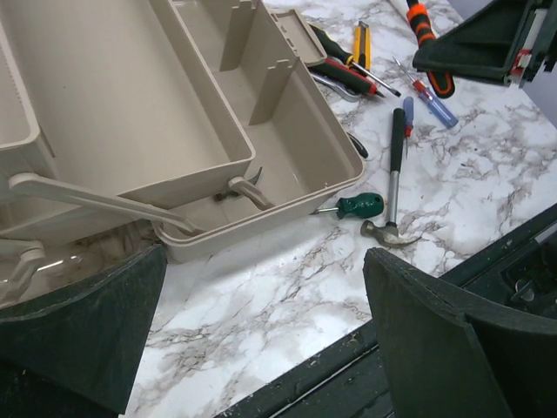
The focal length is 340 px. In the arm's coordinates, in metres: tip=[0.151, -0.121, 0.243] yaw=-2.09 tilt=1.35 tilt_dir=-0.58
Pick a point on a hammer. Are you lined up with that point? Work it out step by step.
Hammer: pixel (385, 234)
Spot straight below the gripper: (215, 329)
Error right in the picture ~ 0.205 m
Error up in the picture ~ 0.123 m
Picture right, in the arm's axes = (cos(yaw), sin(yaw)) = (cos(-2.09), sin(-2.09)) = (-0.496, -0.868)
Picture up, in the arm's axes = (-sin(yaw), cos(yaw)) = (0.868, -0.496)
Move = error right * picture right + error up * picture up = 0.205 * (-0.496, -0.868) + 0.123 * (0.868, -0.496) = (0.005, -0.239) m
Target = tip + move = (0.151, -0.121) + (0.005, -0.239) = (0.156, -0.360) m
Distance to move = sqrt(0.005**2 + (-0.239)**2) = 0.239 m
Lined up (within 0.02 m)? 0.239 >= 0.02, so no
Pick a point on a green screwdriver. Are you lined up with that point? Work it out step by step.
Green screwdriver: pixel (366, 205)
Spot straight below the gripper: (215, 329)
Error right in the picture ~ 0.173 m
Error up in the picture ~ 0.154 m
Picture right, in the arm's axes = (cos(yaw), sin(yaw)) = (cos(-2.09), sin(-2.09)) = (-0.496, -0.868)
Picture up, in the arm's axes = (-sin(yaw), cos(yaw)) = (0.868, -0.496)
Move = error right * picture right + error up * picture up = 0.173 * (-0.496, -0.868) + 0.154 * (0.868, -0.496) = (0.048, -0.227) m
Target = tip + move = (0.151, -0.121) + (0.048, -0.227) = (0.199, -0.348) m
Distance to move = sqrt(0.048**2 + (-0.227)**2) = 0.232 m
Lined up (within 0.02 m)? 0.232 >= 0.02, so no
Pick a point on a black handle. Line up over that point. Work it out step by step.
Black handle: pixel (397, 138)
Spot straight below the gripper: (215, 329)
Error right in the picture ~ 0.249 m
Error up in the picture ~ 0.288 m
Picture right, in the arm's axes = (cos(yaw), sin(yaw)) = (cos(-2.09), sin(-2.09)) = (-0.496, -0.868)
Picture up, in the arm's axes = (-sin(yaw), cos(yaw)) = (0.868, -0.496)
Move = error right * picture right + error up * picture up = 0.249 * (-0.496, -0.868) + 0.288 * (0.868, -0.496) = (0.126, -0.359) m
Target = tip + move = (0.151, -0.121) + (0.126, -0.359) = (0.277, -0.480) m
Distance to move = sqrt(0.126**2 + (-0.359)**2) = 0.380 m
Lined up before the move (within 0.02 m)? 0.380 >= 0.02, so no
